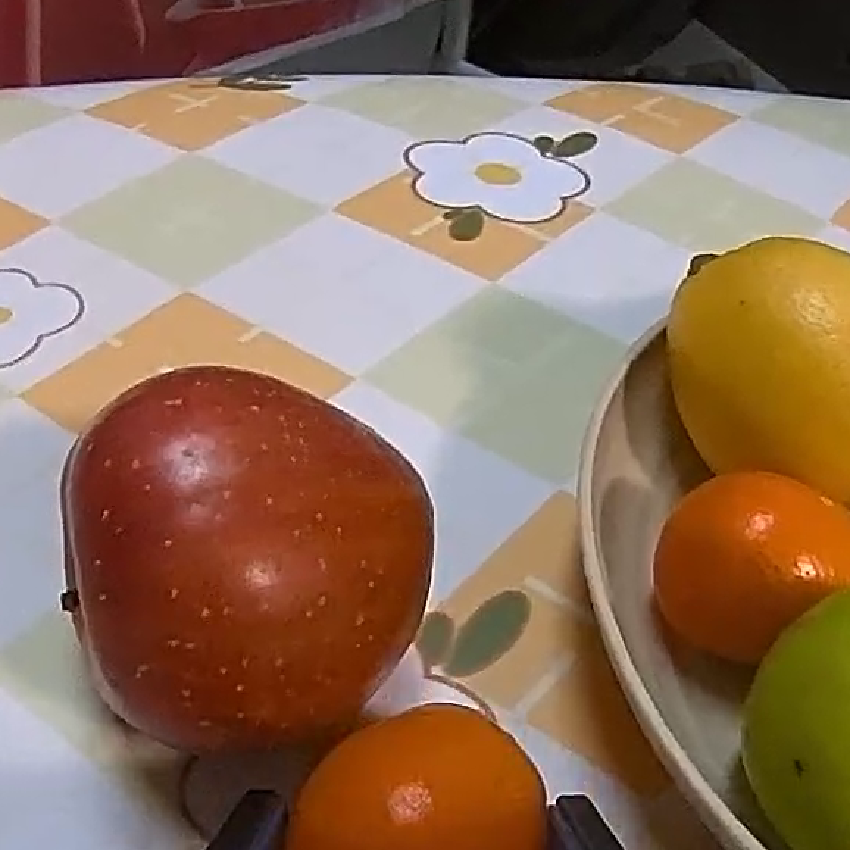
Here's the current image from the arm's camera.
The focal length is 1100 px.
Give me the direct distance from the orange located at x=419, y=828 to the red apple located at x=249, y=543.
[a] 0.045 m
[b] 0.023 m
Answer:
[a]
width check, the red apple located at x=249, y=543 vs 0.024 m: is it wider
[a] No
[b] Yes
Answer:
[b]
